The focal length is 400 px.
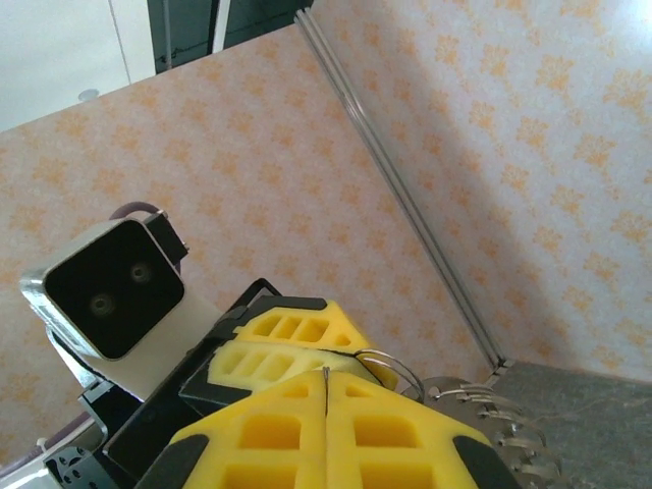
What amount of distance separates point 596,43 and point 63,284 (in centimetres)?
60.4

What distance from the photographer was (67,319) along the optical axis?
0.136 metres

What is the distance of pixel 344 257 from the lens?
885mm

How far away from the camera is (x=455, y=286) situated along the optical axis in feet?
3.132

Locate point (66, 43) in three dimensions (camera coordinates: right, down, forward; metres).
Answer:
(-1.424, -1.070, 2.132)

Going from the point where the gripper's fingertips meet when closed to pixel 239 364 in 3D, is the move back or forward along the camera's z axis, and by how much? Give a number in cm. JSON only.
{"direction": "forward", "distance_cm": 4.8}

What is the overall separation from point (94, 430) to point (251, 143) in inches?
26.39

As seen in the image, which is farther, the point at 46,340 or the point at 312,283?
the point at 312,283

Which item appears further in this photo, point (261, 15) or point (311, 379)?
point (261, 15)

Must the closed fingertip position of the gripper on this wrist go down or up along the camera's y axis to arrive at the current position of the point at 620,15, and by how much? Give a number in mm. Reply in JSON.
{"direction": "up", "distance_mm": 294}

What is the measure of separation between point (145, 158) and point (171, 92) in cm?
14.9

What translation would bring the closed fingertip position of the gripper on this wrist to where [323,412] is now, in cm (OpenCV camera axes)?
(-0.2, -0.5, -2.2)

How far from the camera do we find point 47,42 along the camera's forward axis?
6.765 ft

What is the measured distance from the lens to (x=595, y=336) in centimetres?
71.4

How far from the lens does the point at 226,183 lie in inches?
31.98

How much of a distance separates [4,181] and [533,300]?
1001mm

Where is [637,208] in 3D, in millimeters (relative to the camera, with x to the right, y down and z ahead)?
(425, -45, 546)

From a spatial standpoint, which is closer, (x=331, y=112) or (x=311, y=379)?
(x=311, y=379)

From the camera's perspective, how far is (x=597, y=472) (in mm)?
571

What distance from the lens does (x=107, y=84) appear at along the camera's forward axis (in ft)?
8.714

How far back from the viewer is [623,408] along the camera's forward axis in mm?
644

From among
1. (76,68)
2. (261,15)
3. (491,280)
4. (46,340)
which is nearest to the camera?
(46,340)

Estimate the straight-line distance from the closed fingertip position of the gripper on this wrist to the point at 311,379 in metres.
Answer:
0.011

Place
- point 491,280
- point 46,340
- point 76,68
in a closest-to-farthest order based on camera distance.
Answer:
1. point 46,340
2. point 491,280
3. point 76,68

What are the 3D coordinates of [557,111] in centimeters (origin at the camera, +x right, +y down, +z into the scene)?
(32.7, -18.6, 56.7)

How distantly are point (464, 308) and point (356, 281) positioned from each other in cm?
28.5

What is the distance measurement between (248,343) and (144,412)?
0.148 feet
